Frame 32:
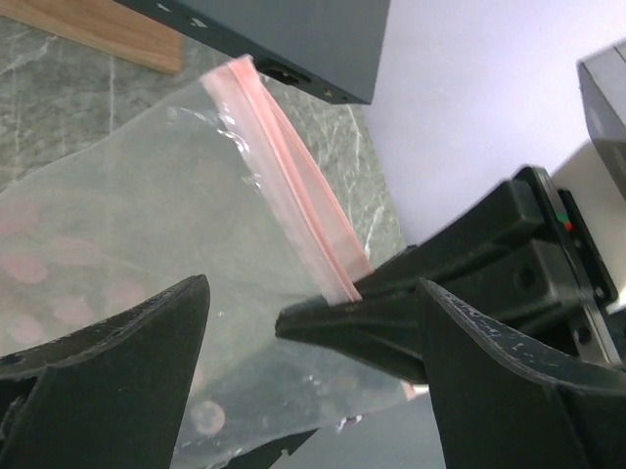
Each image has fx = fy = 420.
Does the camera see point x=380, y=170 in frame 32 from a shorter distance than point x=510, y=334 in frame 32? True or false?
false

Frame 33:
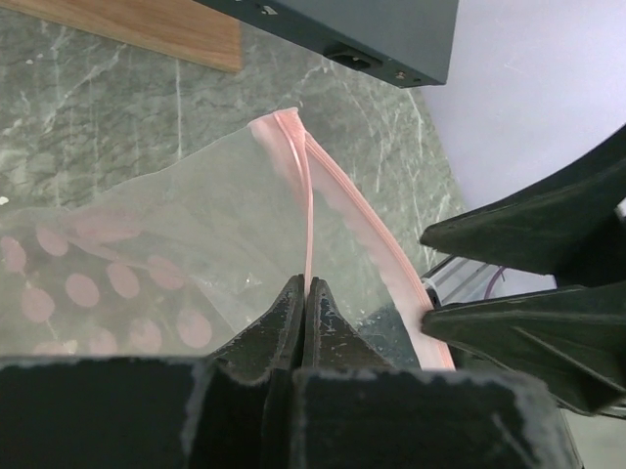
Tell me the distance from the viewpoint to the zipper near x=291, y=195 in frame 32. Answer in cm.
15.1 cm

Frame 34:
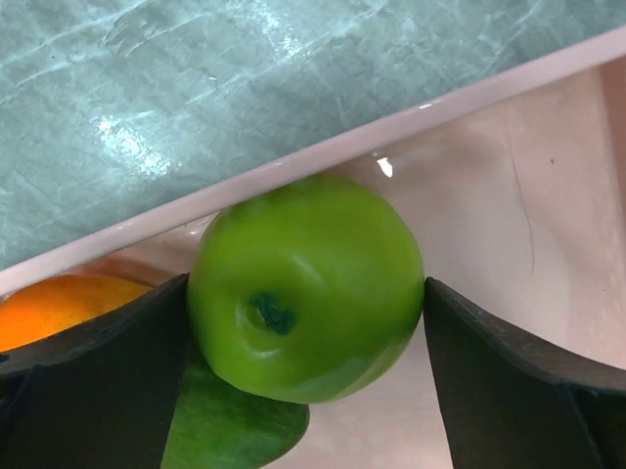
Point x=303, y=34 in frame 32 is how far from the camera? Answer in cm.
26.1 cm

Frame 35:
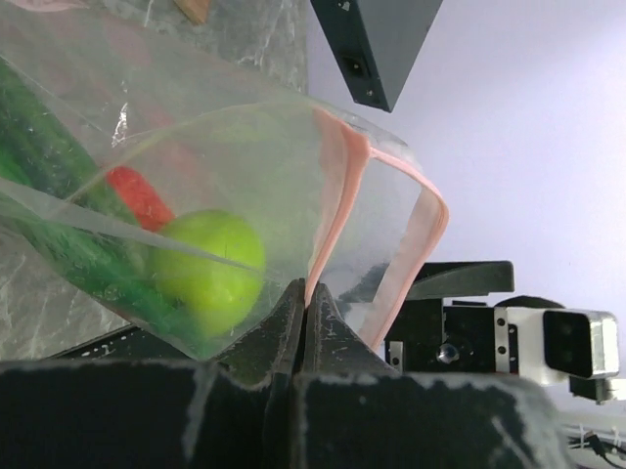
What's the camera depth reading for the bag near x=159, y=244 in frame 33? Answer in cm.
39.3 cm

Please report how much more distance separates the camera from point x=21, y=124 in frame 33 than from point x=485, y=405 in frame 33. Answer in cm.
31.5 cm

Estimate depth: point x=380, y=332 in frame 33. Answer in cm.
53.1 cm

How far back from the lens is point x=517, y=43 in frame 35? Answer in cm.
68.1 cm

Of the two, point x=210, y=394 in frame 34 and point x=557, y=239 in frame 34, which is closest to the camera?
point x=210, y=394 in frame 34

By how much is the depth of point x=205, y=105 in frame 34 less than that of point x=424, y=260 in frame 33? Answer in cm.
44.9 cm

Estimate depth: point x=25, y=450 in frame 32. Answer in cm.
6.3 cm

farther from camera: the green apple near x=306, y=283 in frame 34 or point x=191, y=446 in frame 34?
point x=191, y=446 in frame 34

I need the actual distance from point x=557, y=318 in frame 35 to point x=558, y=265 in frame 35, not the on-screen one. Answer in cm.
49.1 cm

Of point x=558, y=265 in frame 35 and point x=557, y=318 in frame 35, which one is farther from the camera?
point x=558, y=265 in frame 35

